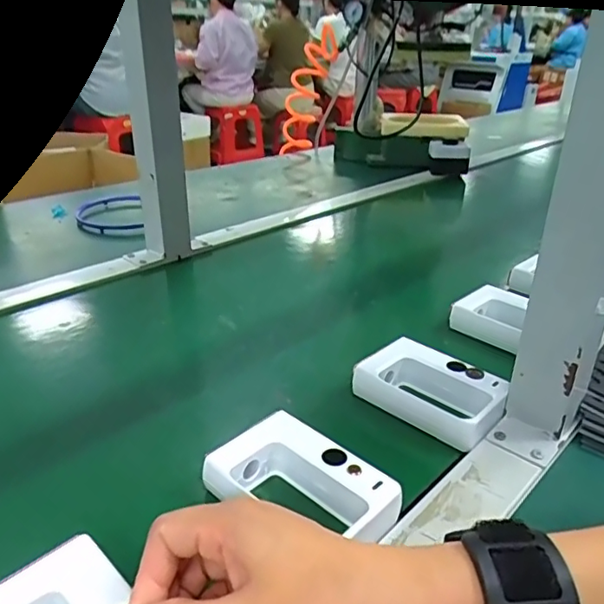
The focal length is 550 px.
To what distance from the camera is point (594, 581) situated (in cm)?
21.6

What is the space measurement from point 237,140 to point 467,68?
932mm

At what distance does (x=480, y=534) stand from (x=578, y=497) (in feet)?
0.571

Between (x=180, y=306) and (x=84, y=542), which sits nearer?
(x=84, y=542)

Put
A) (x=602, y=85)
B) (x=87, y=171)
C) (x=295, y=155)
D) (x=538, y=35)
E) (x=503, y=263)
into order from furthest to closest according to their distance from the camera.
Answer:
(x=538, y=35) > (x=87, y=171) > (x=295, y=155) > (x=503, y=263) > (x=602, y=85)

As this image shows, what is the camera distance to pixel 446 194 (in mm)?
916

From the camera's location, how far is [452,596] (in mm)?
192

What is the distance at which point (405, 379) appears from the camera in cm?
41.2

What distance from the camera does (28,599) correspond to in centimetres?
23.3

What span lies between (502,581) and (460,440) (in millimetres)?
161

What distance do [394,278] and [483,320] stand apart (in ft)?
1.807

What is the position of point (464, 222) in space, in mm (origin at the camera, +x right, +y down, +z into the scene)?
(272, -133, 913)

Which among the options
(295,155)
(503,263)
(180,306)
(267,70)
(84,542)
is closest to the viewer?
(84,542)

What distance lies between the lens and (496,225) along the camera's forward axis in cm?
88.3

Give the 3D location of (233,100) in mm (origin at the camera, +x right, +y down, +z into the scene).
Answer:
(-261, -766, 2083)

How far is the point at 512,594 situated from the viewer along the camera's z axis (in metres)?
0.191

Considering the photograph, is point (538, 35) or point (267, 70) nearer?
point (538, 35)

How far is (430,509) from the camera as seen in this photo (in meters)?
0.304

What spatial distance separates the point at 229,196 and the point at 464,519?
58.1 centimetres

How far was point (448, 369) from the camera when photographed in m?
0.393

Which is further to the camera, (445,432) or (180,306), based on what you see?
(180,306)

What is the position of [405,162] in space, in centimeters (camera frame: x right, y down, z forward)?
(17.8, -24.1, 94.3)

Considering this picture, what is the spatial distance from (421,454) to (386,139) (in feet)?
2.114
